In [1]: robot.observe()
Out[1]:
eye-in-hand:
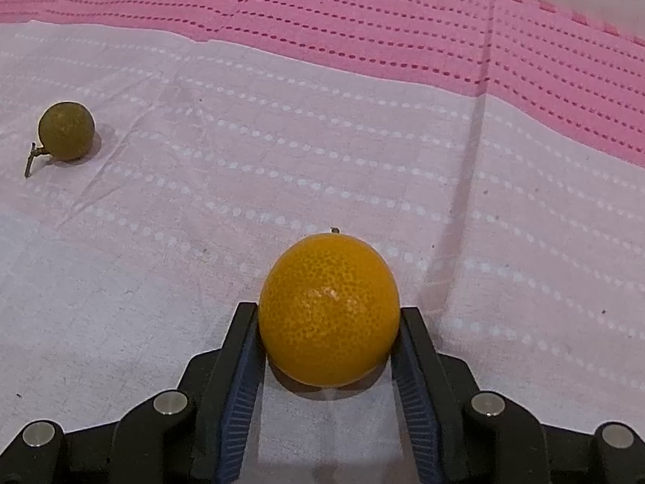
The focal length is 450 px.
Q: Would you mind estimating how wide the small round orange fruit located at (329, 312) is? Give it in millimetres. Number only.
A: 35
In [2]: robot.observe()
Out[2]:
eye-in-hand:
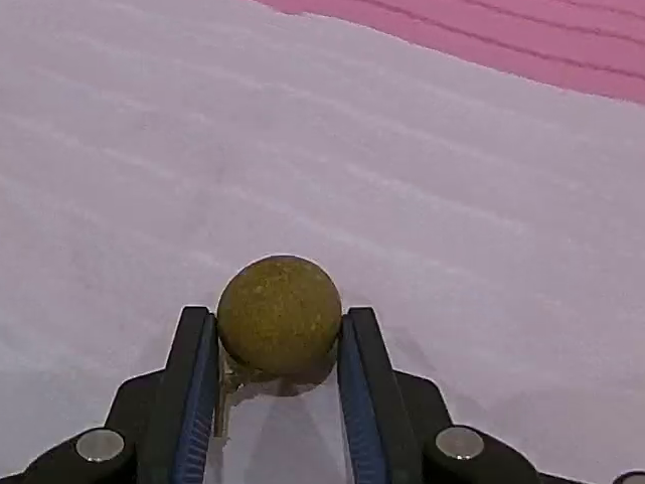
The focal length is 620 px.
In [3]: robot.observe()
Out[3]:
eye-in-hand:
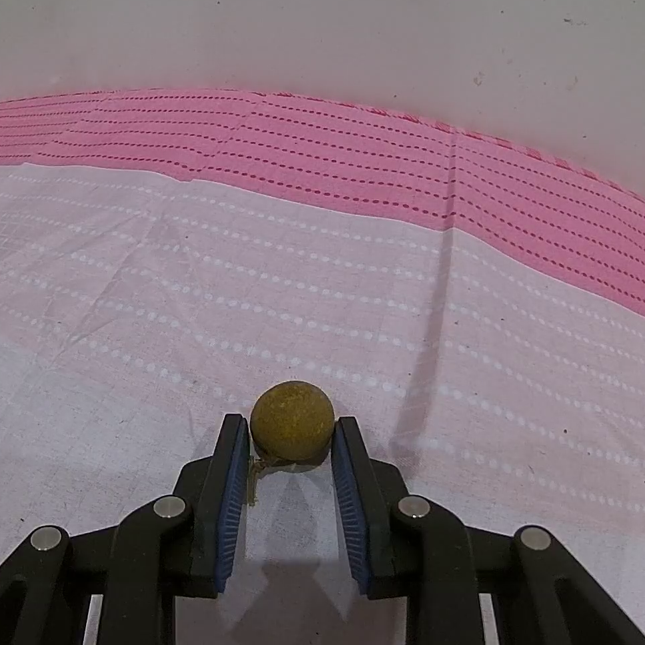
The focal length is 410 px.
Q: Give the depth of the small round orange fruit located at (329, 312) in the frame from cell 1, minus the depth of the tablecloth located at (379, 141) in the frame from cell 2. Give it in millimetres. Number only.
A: -71
